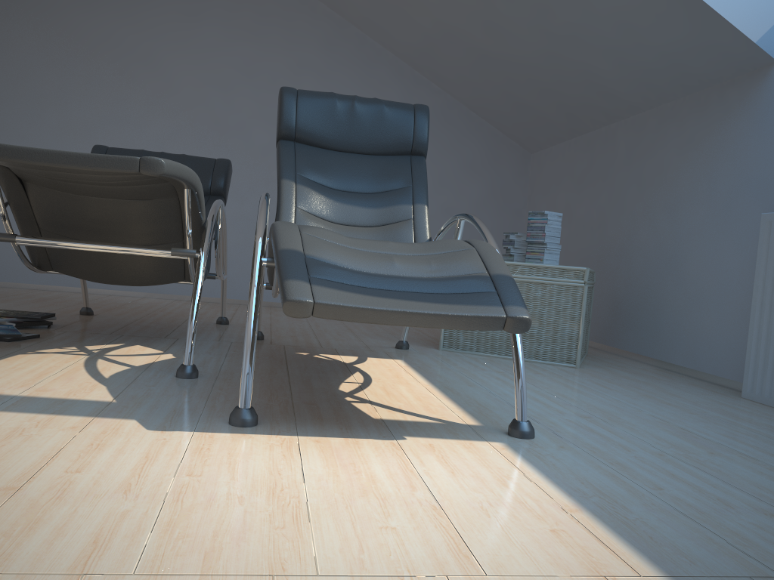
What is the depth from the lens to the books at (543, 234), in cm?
368.2
